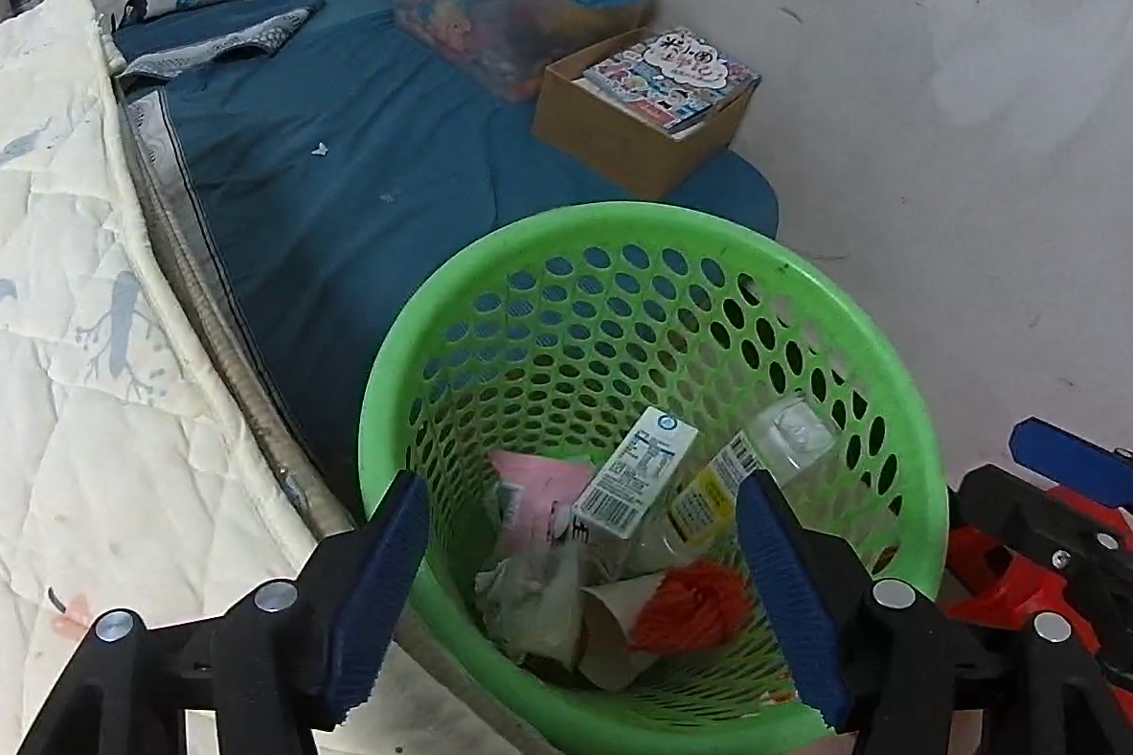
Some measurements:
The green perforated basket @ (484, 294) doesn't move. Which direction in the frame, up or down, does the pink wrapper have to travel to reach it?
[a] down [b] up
b
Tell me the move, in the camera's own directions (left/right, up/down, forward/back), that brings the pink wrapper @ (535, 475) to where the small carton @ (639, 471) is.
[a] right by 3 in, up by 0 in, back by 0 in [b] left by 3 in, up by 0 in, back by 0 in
a
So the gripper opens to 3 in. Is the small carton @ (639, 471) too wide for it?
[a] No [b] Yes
a
